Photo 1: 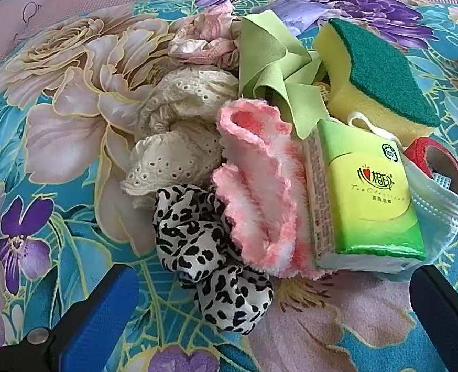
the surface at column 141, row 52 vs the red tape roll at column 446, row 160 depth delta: 13 cm.
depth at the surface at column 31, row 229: 20 cm.
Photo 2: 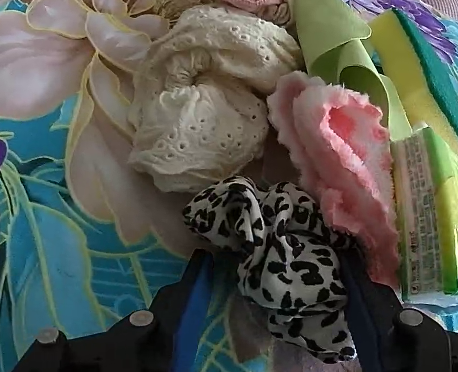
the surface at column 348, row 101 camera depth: 10 cm.
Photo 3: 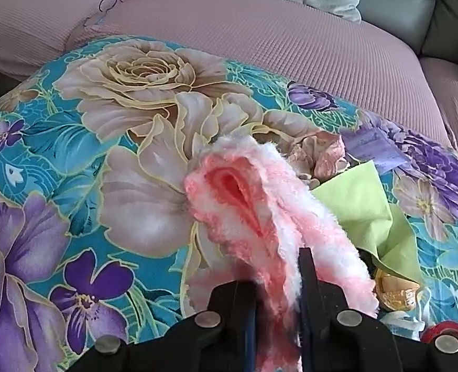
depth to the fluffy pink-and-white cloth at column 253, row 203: 12 cm.
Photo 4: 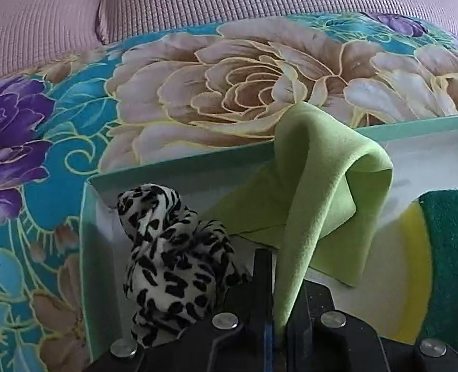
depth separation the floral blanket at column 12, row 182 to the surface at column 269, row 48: 7 cm.
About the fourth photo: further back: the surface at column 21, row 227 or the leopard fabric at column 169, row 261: The surface at column 21, row 227.
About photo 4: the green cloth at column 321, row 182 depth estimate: 9 cm.
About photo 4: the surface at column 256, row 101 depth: 21 cm.
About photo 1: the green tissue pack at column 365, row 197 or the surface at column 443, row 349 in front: The surface at column 443, row 349.
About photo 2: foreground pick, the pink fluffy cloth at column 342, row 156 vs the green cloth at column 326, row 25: The pink fluffy cloth.
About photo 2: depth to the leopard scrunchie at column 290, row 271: 10 cm.
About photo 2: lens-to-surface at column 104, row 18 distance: 19 cm.
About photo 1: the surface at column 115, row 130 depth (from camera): 24 cm.
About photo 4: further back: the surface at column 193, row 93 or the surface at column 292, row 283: The surface at column 193, row 93.
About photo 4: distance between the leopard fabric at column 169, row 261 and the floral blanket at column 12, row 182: 14 cm.
